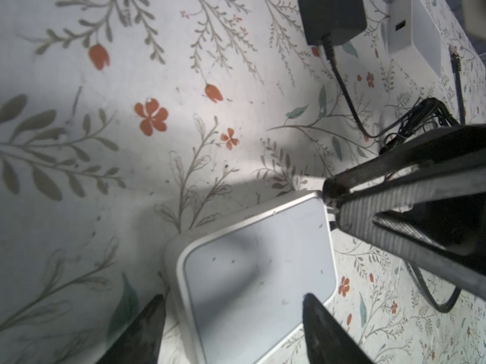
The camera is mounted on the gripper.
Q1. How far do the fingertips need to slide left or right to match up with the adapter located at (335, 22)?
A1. 79 mm right.

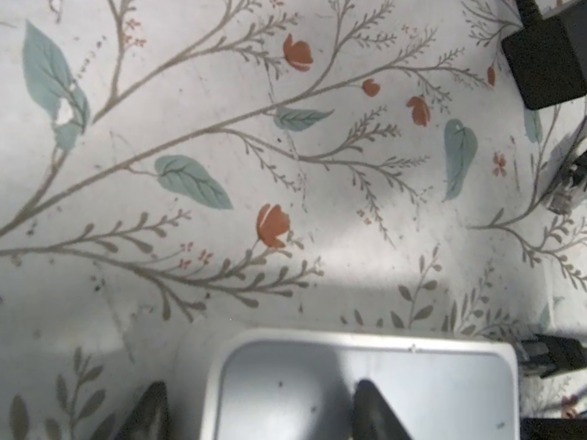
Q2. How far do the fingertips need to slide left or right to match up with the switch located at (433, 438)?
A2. 46 mm right.

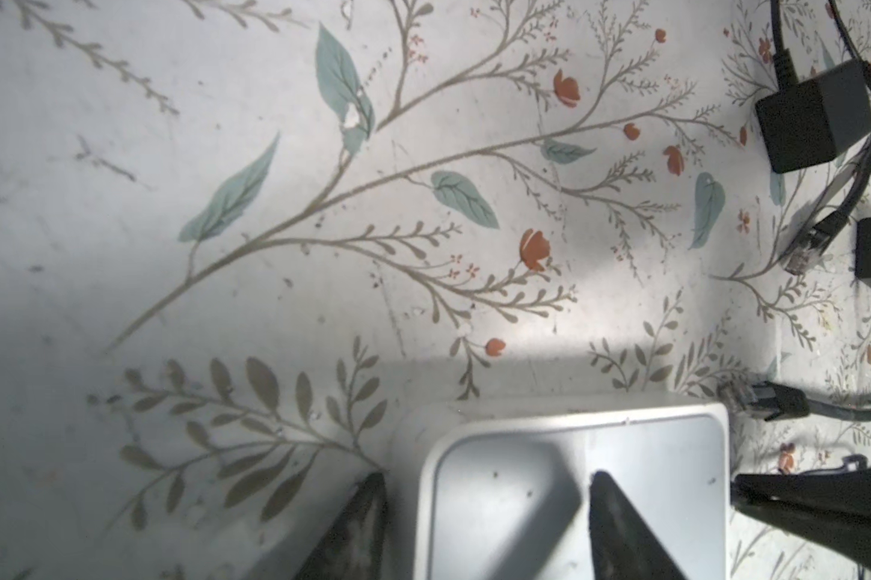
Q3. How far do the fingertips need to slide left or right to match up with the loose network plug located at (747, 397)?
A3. 111 mm right.

